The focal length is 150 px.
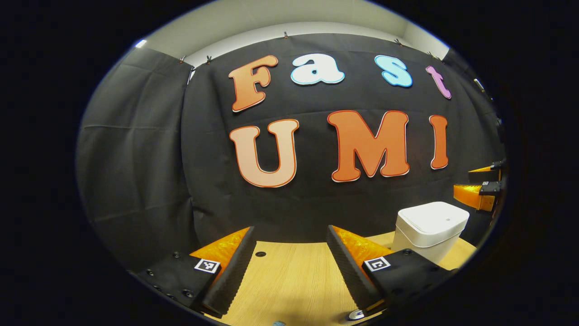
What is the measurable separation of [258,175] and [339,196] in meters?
0.346

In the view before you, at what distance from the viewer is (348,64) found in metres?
0.478

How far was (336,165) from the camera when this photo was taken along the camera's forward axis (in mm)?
541

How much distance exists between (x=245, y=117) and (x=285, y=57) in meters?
0.409

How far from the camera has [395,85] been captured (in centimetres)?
44.1

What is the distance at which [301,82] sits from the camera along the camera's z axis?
52.6 centimetres

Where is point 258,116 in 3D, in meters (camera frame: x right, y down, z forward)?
(-0.128, -0.234, 0.565)

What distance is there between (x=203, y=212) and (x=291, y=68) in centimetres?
88.3

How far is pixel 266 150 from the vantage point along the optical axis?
0.570 meters

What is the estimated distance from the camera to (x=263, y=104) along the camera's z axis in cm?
56.0

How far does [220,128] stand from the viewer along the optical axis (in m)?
0.599

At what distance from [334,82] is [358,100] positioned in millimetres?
130

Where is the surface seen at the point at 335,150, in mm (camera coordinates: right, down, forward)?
(180, -65, 534)

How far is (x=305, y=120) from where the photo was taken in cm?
53.9

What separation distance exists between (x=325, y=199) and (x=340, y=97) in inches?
19.01

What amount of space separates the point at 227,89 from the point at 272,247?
90.0 centimetres

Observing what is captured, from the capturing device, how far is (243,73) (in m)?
0.560

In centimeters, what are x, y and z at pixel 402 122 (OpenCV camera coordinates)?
(49.6, -21.6, 46.4)
